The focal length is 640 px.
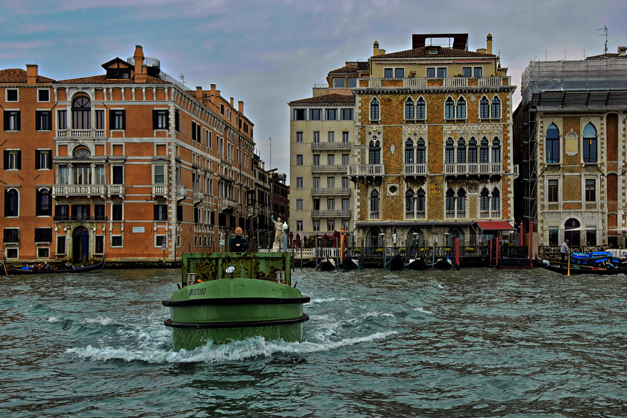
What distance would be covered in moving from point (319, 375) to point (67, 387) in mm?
3365

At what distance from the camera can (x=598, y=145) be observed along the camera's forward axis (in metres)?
41.5

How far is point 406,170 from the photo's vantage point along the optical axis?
139 ft

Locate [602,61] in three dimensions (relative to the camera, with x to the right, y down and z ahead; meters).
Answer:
(19.65, -10.06, 43.38)

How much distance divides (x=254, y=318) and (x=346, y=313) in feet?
19.7

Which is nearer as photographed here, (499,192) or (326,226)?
(499,192)

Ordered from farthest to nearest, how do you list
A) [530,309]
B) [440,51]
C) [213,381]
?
1. [440,51]
2. [530,309]
3. [213,381]

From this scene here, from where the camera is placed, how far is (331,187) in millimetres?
51094

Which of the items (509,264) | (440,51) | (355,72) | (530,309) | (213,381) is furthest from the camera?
(355,72)

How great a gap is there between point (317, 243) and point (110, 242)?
557 inches

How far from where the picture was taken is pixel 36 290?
23.0m

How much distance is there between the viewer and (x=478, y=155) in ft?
138

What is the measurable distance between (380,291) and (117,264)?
22761 mm

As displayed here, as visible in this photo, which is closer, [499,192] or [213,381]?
[213,381]

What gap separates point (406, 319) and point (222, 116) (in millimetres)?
41136

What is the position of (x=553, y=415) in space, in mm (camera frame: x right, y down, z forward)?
(2708, 2332, 7191)

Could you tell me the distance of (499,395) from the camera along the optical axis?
7.96 m

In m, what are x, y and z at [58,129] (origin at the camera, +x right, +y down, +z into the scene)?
(-16.11, -5.00, 40.25)

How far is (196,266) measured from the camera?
36.0ft

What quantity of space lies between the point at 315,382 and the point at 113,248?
3373 cm

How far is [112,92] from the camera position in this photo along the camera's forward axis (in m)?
40.5

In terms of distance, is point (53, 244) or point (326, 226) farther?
point (326, 226)

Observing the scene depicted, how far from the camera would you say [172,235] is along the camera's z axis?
4031cm
